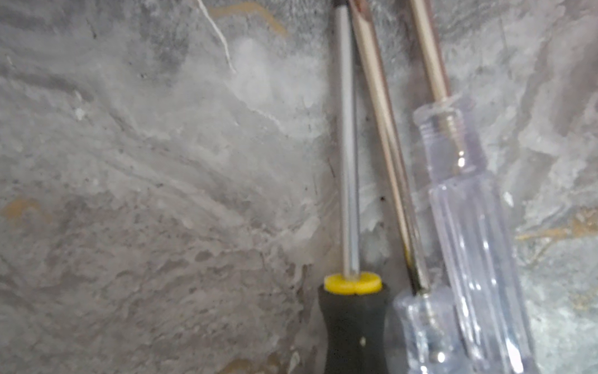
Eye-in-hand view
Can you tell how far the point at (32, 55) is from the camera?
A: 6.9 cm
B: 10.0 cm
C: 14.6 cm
B
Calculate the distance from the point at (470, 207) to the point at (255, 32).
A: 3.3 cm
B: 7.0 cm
B
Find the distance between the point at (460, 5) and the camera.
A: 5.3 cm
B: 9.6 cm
B
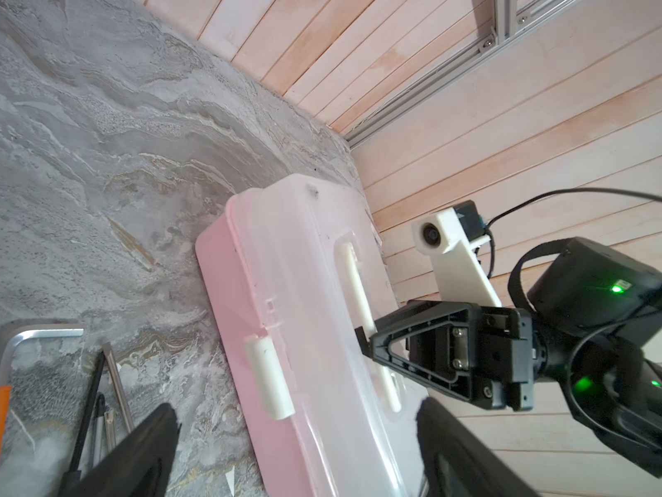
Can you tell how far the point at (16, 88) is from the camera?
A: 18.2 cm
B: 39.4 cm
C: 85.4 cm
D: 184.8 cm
A
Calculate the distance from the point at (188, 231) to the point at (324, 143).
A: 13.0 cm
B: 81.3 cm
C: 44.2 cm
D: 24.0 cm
C
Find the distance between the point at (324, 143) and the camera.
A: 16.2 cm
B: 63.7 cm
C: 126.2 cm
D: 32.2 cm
B
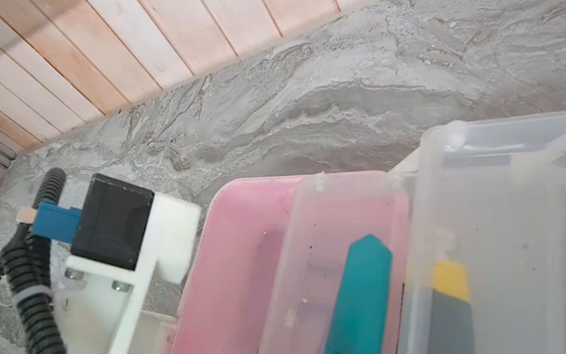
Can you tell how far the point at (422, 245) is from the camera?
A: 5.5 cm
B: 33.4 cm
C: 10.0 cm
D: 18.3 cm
D
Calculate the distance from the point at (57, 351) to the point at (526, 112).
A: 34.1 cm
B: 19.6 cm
A
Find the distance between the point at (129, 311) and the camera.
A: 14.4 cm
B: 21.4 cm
A
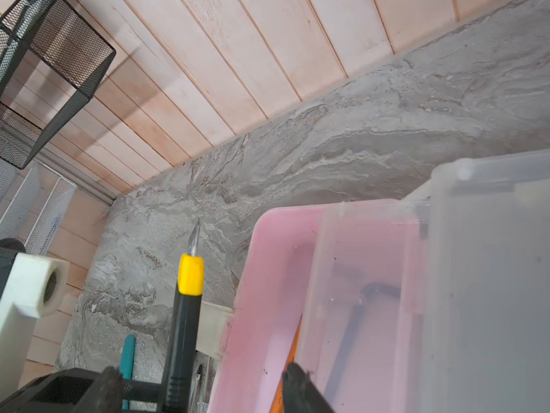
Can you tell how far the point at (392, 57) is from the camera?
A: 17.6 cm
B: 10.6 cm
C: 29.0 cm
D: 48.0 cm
D
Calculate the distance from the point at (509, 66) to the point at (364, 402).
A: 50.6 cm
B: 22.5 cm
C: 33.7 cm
C
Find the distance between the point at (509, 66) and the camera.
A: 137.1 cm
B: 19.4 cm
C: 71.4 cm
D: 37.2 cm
D
